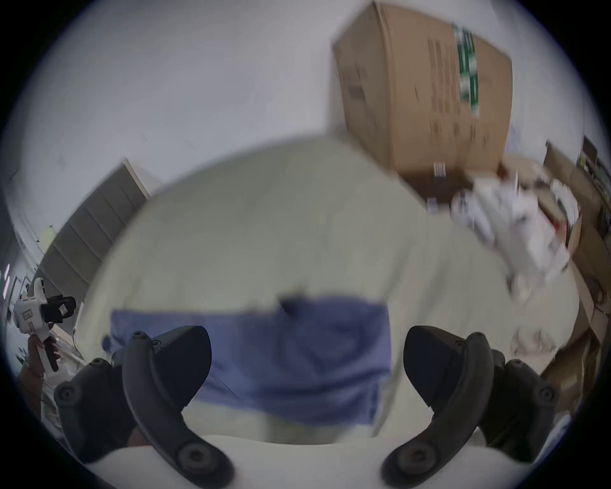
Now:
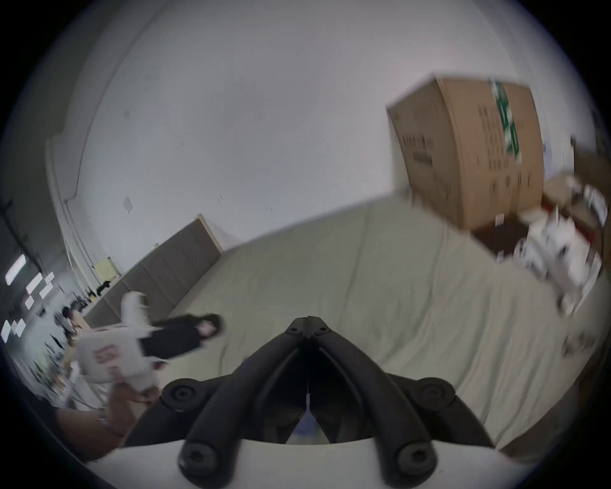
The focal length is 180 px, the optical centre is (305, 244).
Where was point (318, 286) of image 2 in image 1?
[211, 222]
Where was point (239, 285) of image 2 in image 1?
[150, 228]
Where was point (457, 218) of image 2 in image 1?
[385, 158]
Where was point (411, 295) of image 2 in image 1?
[301, 234]
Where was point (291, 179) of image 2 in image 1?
[214, 113]
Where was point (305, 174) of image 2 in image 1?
[230, 108]
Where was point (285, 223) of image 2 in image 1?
[207, 160]
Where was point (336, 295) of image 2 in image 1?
[224, 232]
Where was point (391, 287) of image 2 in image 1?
[282, 223]
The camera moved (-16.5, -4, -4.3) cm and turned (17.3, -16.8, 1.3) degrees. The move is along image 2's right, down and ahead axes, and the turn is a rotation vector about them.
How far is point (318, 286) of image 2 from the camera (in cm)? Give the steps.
In image 1: (211, 222)
Lens distortion: too large to triangulate
Estimated depth ≈ 57.5 cm
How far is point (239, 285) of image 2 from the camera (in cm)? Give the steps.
In image 1: (150, 228)
Lens distortion: too large to triangulate
Estimated depth ≈ 80.7 cm
